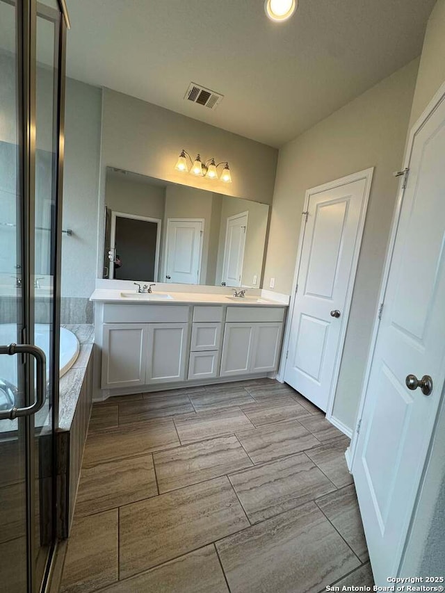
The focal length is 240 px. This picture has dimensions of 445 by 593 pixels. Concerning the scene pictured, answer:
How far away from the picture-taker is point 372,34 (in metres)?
1.45

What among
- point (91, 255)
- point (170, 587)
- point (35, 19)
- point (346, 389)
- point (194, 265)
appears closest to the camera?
point (35, 19)

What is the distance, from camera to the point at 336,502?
132cm

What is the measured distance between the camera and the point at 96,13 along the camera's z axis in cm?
149

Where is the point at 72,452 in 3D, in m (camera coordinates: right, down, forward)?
(-0.67, 0.70, 1.07)

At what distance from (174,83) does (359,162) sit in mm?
1672

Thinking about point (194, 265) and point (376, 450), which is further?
point (194, 265)

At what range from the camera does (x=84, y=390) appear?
1424mm

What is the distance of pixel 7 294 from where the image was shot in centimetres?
64

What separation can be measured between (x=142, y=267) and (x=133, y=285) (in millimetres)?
209

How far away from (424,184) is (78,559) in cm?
218

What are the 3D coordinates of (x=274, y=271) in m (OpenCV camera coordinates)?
(0.63, -0.30, 2.89)

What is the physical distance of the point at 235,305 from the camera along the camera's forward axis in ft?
7.80

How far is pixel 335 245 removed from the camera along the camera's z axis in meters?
2.10

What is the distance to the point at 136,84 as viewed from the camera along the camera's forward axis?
2059 mm

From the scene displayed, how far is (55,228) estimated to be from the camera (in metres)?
0.87

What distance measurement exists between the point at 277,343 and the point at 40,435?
2242 mm

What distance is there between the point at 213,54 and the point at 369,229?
5.58 ft

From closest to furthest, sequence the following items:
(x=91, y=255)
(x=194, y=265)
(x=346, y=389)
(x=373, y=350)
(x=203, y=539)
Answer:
(x=203, y=539), (x=373, y=350), (x=346, y=389), (x=91, y=255), (x=194, y=265)

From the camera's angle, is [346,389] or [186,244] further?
[186,244]

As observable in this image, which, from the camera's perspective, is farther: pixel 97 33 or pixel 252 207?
pixel 252 207

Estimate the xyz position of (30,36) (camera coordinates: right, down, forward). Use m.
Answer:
(-0.47, -0.63, 0.58)

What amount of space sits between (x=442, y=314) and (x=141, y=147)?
261 cm
